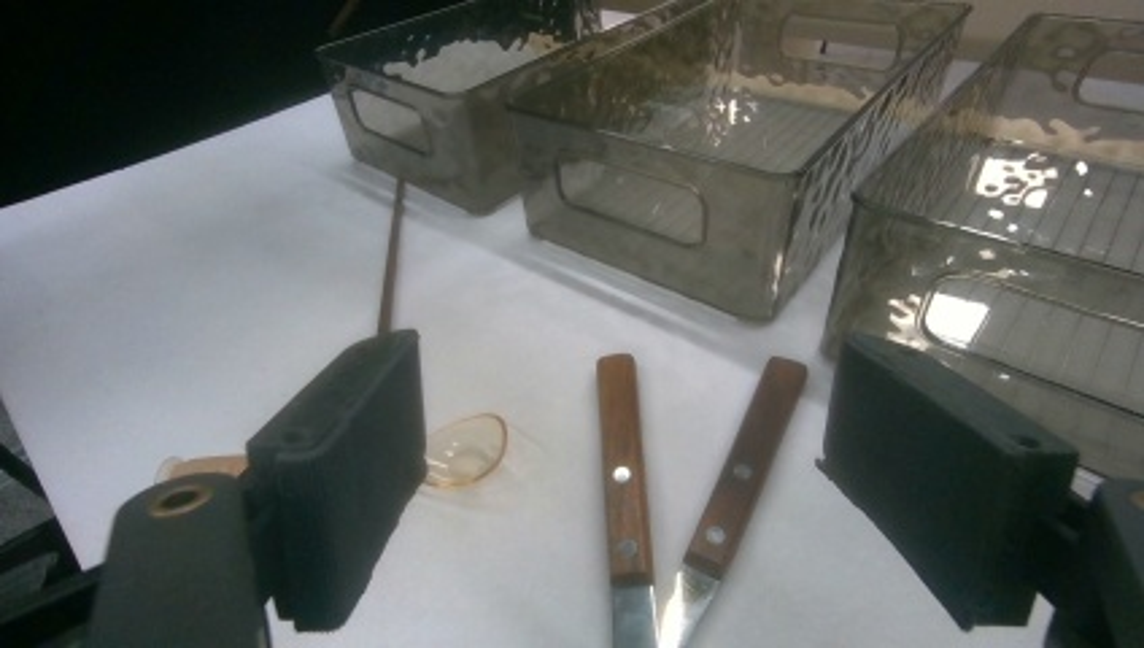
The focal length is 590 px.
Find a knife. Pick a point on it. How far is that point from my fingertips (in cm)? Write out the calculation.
Where the fingertips would meet: pixel (617, 358), depth ≈ 11.2 cm
Knife: pixel (713, 546), depth ≈ 18.3 cm
Forward = object depth - fingertip depth = 18.3 - 11.2 = 7.1 cm
Right of the fingertips ≈ 3.6 cm
Down from the fingertips ≈ 6.3 cm
Straight-line distance = √(forward² + right² + down²) = √(7.1² + 3.6² + 6.3²) = 10.2 cm
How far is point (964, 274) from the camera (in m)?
0.190
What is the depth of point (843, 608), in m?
0.175
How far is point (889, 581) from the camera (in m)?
0.180
